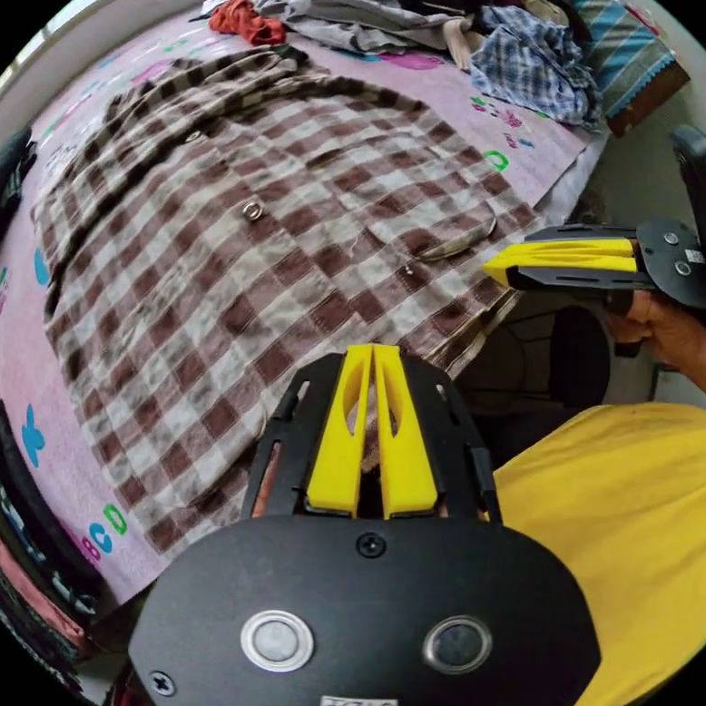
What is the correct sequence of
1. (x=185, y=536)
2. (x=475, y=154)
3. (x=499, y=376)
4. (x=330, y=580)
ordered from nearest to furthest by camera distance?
1. (x=330, y=580)
2. (x=185, y=536)
3. (x=475, y=154)
4. (x=499, y=376)

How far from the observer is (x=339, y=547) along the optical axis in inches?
1.81

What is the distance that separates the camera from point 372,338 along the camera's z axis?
10.10 inches

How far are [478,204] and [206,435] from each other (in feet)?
1.49

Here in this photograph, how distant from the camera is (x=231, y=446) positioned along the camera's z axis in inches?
9.66

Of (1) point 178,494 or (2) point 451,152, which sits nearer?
(1) point 178,494

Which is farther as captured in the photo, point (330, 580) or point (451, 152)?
point (451, 152)

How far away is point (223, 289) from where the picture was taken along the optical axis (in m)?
0.25

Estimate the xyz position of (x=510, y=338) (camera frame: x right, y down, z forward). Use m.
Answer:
(0.780, -0.075, 1.122)

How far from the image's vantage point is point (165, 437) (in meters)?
0.24

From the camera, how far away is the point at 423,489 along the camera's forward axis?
0.208 ft

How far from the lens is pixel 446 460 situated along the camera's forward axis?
70 millimetres

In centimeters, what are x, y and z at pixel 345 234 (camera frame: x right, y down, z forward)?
(-0.9, -13.5, 27.3)

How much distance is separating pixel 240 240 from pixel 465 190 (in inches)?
12.22

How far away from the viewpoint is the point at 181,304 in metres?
0.25

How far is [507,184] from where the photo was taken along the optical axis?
0.30m

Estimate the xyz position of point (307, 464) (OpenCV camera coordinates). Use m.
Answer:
(-0.014, 0.033, 0.071)

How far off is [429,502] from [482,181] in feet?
1.39

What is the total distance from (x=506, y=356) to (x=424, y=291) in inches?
42.37

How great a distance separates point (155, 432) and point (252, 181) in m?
0.32

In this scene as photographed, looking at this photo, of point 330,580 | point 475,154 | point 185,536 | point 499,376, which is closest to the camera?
point 330,580

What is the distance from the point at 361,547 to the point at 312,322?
0.22m

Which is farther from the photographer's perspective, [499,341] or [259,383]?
[499,341]
